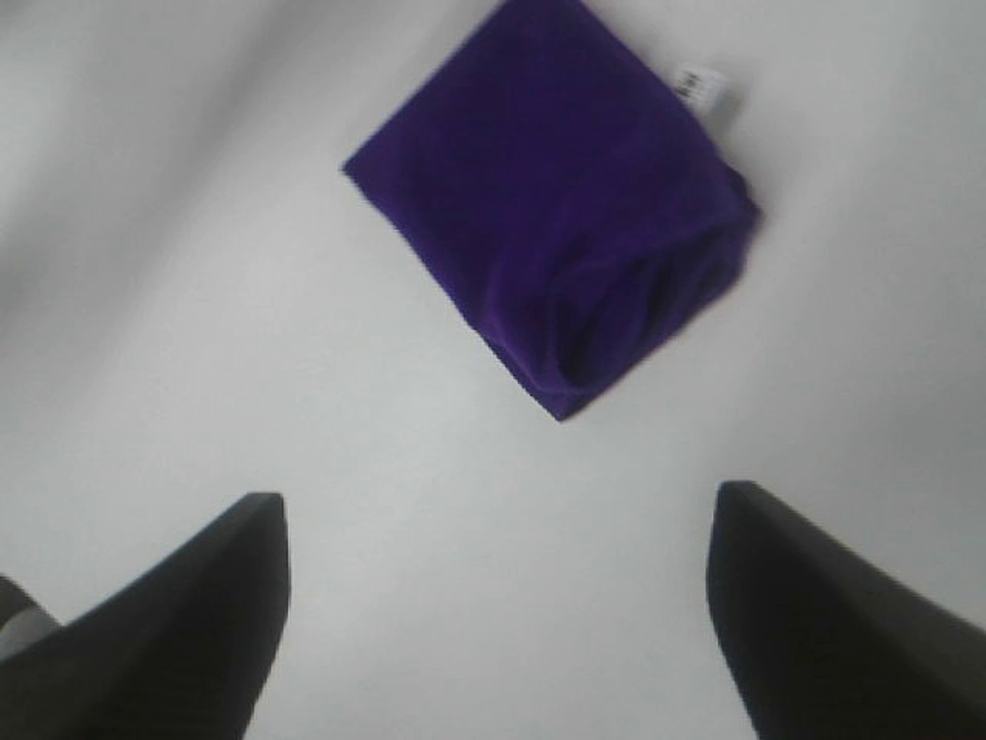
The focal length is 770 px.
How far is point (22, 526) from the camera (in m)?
0.42
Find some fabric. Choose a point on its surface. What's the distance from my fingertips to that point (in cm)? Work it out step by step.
Where the fingertips would meet: at (494, 544), depth: about 12.0 cm
Fabric: at (573, 208), depth: about 33.9 cm
Ahead = object depth - fingertip depth = 33.9 - 12.0 = 21.9 cm
Right of the fingertips: about 3.5 cm
Down from the fingertips: about -9.1 cm
Straight-line distance = sqrt(ahead^2 + right^2 + down^2) = sqrt(21.9^2 + 3.5^2 + (-9.1)^2) = 24.0 cm
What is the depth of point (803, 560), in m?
0.09
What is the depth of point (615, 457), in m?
0.34
